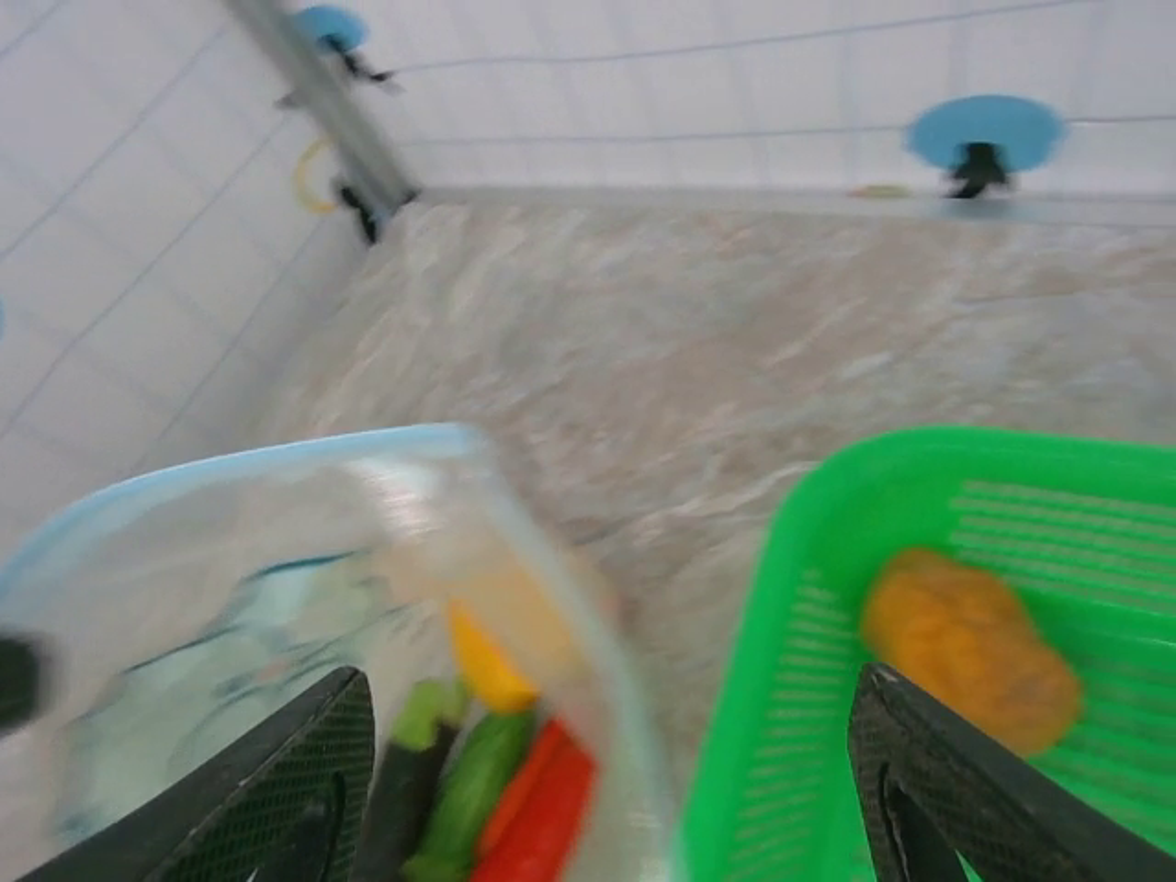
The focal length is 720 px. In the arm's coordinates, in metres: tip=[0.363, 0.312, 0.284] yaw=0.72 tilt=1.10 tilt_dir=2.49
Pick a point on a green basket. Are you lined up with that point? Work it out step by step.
Green basket: pixel (1068, 515)
Spot straight below the gripper: (849, 862)
Offset right in the image ≈ 0.112 m
Offset up in the image ≈ 0.111 m
Image right, in the arm's axes = (cos(yaw), sin(yaw)) = (cos(0.72), sin(0.72)) = (0.752, 0.659)
Image up, in the arm's axes = (-sin(yaw), cos(yaw)) = (-0.659, 0.752)
Move = offset right × image right + offset up × image up = 0.112 × (0.752, 0.659) + 0.111 × (-0.659, 0.752) = (0.011, 0.157) m
New position = tip + move = (0.363, 0.312) + (0.011, 0.157) = (0.374, 0.469) m
Length of the move = √(0.011² + 0.157²) = 0.157 m
Lined up (within 0.02 m)? 0.157 ≥ 0.02, so no
